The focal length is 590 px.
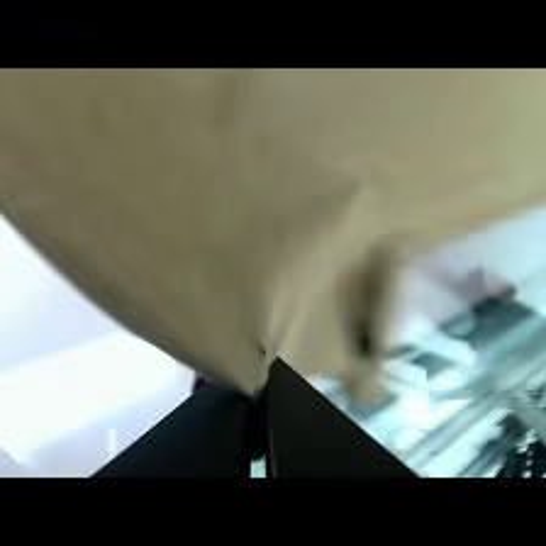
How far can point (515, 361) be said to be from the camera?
0.581 metres

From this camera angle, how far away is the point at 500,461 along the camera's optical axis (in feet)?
2.337

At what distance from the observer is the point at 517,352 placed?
573 millimetres

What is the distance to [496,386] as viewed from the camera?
0.577 m

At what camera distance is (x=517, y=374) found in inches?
23.49

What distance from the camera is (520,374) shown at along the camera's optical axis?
1.986 ft

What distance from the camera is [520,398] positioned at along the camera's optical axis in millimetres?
612

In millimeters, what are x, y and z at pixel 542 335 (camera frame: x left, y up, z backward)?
(-290, -54, -592)

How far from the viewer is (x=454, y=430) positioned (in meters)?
0.558

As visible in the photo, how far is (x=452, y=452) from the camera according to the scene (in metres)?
0.577
